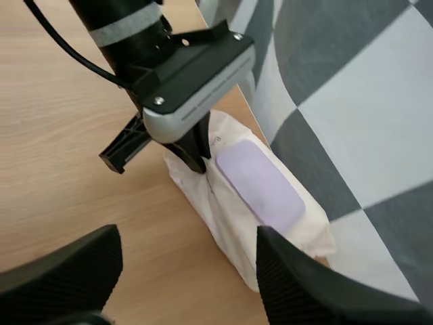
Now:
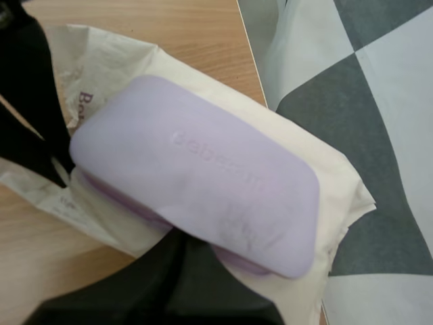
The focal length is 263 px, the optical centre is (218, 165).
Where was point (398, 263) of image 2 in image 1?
[347, 205]
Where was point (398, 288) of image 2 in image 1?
[350, 218]
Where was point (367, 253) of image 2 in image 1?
[333, 205]
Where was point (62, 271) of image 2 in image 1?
[182, 231]
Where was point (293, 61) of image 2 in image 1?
[276, 116]
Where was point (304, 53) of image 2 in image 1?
[281, 111]
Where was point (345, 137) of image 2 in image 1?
[309, 149]
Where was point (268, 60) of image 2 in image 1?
[262, 117]
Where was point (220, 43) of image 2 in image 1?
[235, 111]
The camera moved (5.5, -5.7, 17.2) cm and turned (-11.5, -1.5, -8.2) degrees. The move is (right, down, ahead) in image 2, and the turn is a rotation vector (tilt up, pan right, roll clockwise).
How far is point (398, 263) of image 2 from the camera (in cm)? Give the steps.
Same point in image 1: (347, 205)
Lens distortion: small
Without the rotation = (347, 205) rotated by (11.5, 1.5, 8.2) degrees = (350, 171)
Parallax in y = 171 - 263 = -92 px
Pixels from centre = 171 - 165 = 6 px
Depth = (focal length · move down - pixels from centre · move ahead) / parallax = (263 · (-5.7) - 6 · 17.2) / (-92) = (-1499.1 - 103.2) / (-92) = -1602.3 / (-92) = 17.4 cm
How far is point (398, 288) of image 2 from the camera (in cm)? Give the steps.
Same point in image 1: (350, 218)
Lens distortion: small
Without the rotation = (350, 218) rotated by (11.5, 1.5, 8.2) degrees = (350, 183)
Parallax in y = 183 - 288 = -105 px
Pixels from centre = 183 - 165 = 18 px
Depth = (focal length · move down - pixels from centre · move ahead) / parallax = (263 · (-5.7) - 18 · 17.2) / (-105) = (-1499.1 - 309.6) / (-105) = -1808.7 / (-105) = 17.2 cm
